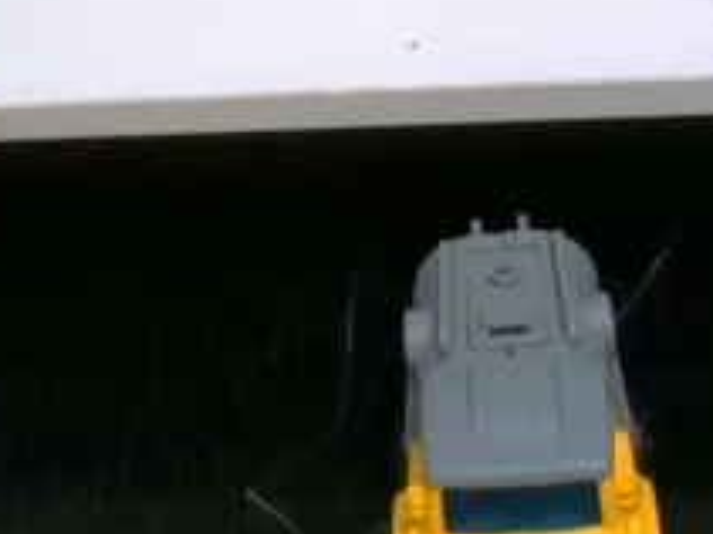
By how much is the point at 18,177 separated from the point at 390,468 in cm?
25.0

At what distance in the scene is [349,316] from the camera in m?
0.379

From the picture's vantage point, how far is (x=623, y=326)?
1.161ft

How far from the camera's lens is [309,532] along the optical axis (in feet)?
1.000

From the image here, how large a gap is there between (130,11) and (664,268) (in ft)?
0.667

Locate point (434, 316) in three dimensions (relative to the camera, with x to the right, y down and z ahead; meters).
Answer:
(0.019, 0.011, 0.263)

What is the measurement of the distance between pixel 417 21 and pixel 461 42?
0.069ft

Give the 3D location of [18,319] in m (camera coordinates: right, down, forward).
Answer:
(-0.121, 0.018, 0.404)

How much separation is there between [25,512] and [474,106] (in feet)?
0.569

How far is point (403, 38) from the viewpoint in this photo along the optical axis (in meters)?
0.328

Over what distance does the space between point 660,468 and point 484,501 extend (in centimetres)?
9.6

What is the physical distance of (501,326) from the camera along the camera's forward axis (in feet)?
0.825

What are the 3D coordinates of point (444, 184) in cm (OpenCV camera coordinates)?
(3.6, -3.4, 43.7)

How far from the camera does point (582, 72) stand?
0.298 metres

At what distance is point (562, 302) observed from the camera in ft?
0.837

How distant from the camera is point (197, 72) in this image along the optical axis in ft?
1.074

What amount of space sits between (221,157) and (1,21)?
12.3 centimetres

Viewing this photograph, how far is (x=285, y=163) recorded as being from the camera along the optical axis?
46.6cm
